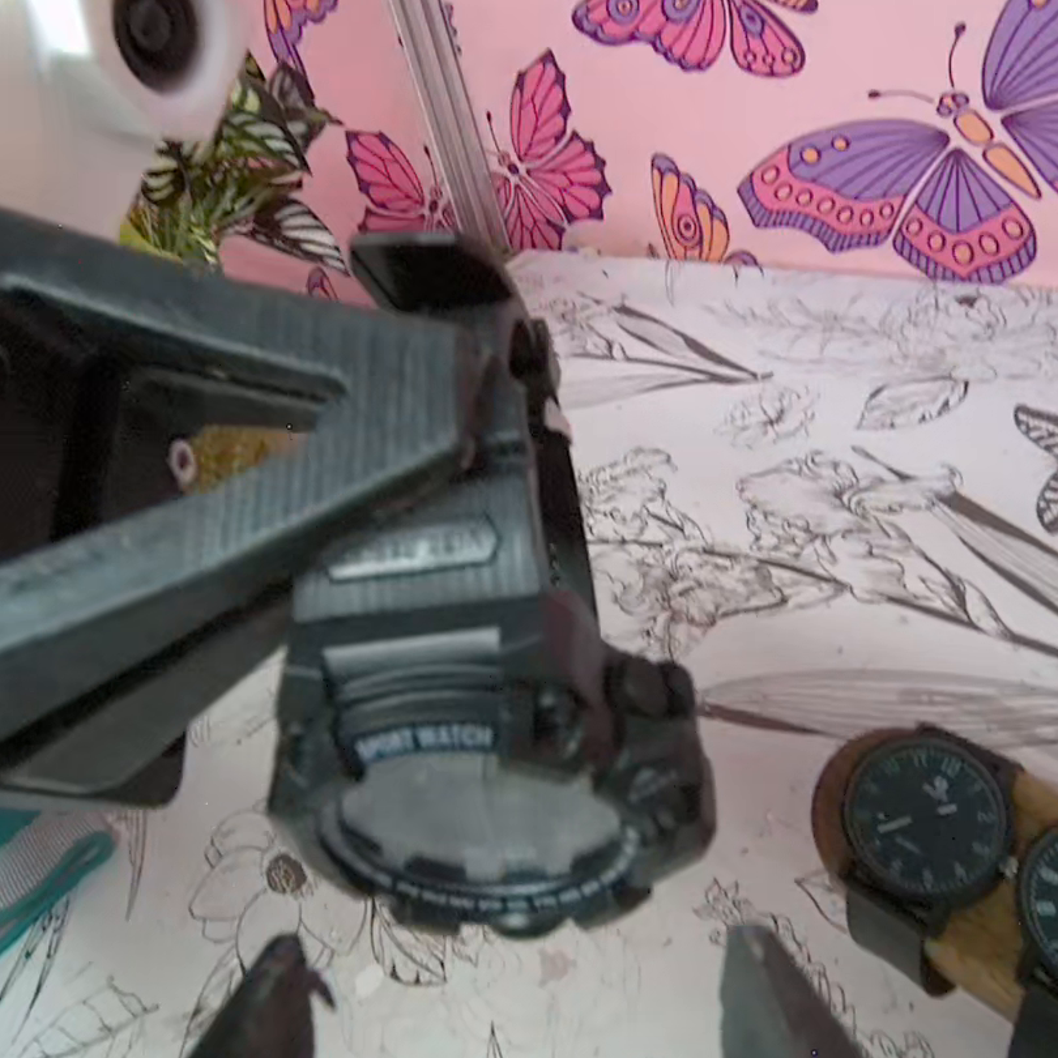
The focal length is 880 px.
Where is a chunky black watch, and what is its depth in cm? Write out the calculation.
Position in the image: (925, 793)
Endpoints: (869, 951), (963, 738)
Size in pixels = sqrt((963 - 869)^2 + (951 - 738)^2) = 233 px
Physical size: about 5.7 cm
Depth = focal length * physical size / size in pixels = 880 * 5.7 / 233 = 21.5 cm
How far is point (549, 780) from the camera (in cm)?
9.2
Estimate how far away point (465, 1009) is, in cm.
31.3
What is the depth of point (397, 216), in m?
0.85
